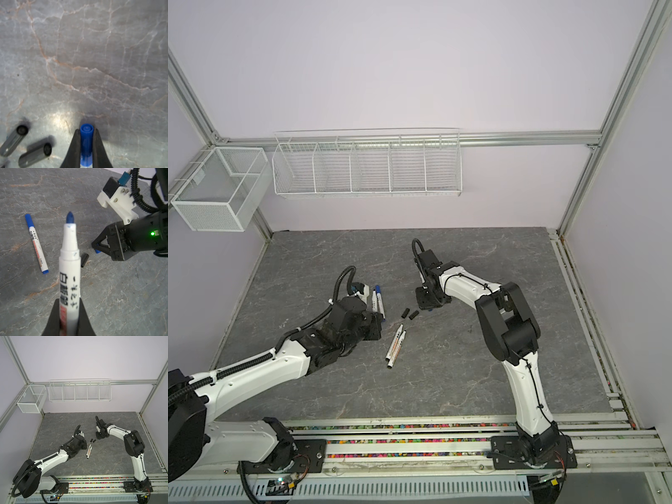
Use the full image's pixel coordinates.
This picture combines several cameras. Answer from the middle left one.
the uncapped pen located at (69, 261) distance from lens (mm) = 53
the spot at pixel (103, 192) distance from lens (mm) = 205
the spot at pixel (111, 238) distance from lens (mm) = 189
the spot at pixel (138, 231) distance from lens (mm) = 175
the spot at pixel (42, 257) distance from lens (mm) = 188
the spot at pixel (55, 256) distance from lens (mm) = 216
